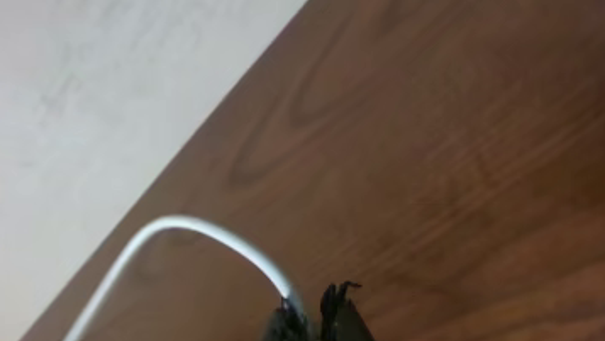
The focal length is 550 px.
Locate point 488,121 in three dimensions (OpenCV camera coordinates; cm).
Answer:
(10.2, -2.7, 30.1)

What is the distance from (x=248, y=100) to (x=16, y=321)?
23.42 inches

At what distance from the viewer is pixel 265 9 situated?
0.493m

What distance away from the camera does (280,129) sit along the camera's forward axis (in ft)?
1.532

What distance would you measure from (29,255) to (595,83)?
702 mm

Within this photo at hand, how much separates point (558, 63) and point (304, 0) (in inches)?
10.56

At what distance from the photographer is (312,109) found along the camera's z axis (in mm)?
437

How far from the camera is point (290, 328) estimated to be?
84 millimetres

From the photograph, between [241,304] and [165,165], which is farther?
[165,165]

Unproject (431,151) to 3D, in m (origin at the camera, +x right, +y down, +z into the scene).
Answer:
(0.077, -0.011, 0.328)

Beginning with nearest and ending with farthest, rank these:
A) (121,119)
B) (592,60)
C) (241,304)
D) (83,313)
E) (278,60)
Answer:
(592,60)
(241,304)
(278,60)
(121,119)
(83,313)

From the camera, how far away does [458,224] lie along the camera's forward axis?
0.977ft

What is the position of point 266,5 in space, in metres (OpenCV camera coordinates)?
(-0.032, -0.148, 0.490)

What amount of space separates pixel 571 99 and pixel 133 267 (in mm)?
503

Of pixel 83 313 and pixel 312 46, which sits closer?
pixel 312 46

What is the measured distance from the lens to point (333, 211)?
1.255ft

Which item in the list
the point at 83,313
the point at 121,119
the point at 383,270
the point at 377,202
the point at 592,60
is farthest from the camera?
the point at 83,313

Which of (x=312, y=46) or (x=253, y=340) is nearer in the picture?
(x=253, y=340)

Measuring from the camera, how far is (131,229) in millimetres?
658

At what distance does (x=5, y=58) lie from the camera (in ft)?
1.598

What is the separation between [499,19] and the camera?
31.6 cm

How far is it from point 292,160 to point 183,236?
0.171 m

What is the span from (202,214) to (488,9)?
0.323 metres
